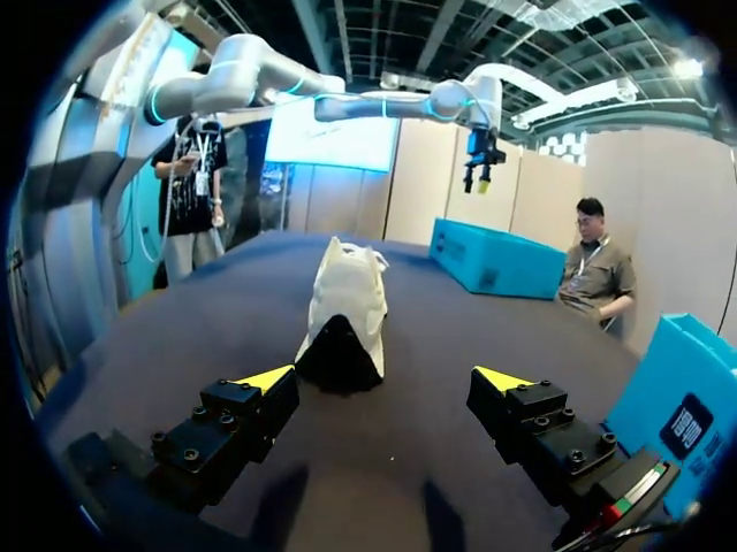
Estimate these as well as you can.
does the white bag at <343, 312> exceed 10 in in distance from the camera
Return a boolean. false
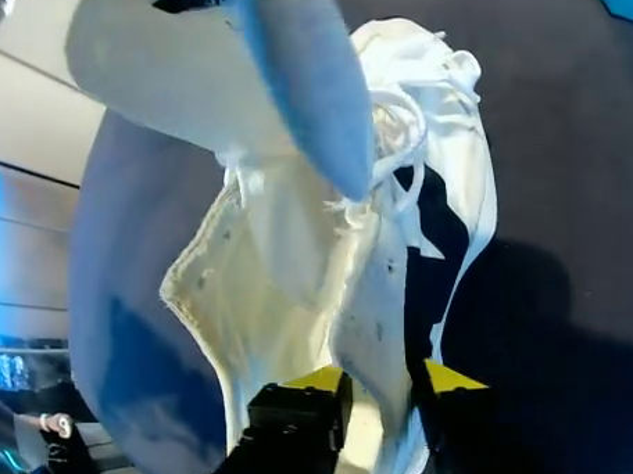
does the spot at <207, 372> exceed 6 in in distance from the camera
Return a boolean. true
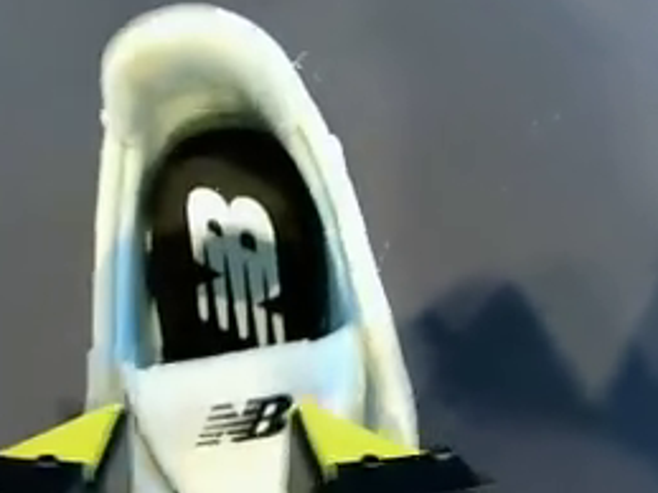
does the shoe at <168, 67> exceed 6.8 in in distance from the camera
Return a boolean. false
